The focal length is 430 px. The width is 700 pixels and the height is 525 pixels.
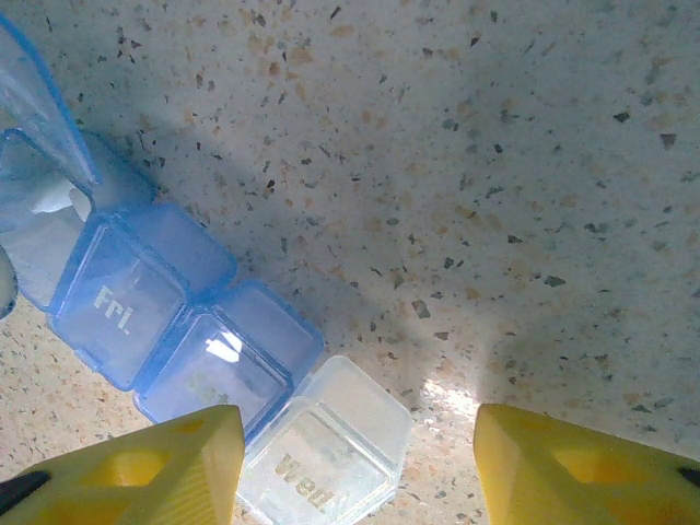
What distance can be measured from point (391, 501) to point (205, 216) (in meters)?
0.09

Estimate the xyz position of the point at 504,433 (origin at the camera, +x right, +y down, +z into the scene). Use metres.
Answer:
(0.028, 0.030, 0.077)

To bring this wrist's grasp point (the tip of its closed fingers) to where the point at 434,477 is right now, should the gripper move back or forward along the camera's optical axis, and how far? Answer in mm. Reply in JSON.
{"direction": "forward", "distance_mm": 18}

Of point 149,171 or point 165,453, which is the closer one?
point 165,453

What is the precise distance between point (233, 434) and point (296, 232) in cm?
4.6

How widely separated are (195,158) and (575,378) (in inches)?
3.94

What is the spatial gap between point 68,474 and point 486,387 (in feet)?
0.27

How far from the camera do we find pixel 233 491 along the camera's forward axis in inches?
3.43

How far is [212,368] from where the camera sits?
3.63 inches

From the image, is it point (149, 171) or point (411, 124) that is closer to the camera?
point (411, 124)

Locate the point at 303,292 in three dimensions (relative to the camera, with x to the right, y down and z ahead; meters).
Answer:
(-0.012, 0.006, 0.105)

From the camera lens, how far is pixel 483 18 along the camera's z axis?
0.248 ft

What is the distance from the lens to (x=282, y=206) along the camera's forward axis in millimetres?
100

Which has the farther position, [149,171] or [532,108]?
[149,171]

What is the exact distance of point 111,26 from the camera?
99mm

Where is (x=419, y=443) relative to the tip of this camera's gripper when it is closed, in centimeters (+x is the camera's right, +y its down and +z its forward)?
(1.6, 1.0, 1.6)

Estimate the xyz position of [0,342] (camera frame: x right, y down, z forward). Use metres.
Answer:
(-0.126, 0.027, 0.152)

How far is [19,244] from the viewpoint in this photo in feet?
0.36

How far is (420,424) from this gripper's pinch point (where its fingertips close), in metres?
0.02

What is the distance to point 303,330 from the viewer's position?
0.10 metres

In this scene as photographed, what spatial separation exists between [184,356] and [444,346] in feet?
0.19

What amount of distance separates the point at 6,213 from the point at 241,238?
0.192 feet

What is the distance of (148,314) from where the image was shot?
3.67 inches

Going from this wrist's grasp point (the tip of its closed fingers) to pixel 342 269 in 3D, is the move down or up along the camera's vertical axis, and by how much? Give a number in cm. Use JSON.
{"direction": "up", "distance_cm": 3.4}

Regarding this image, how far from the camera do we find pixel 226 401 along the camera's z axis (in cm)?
9.4
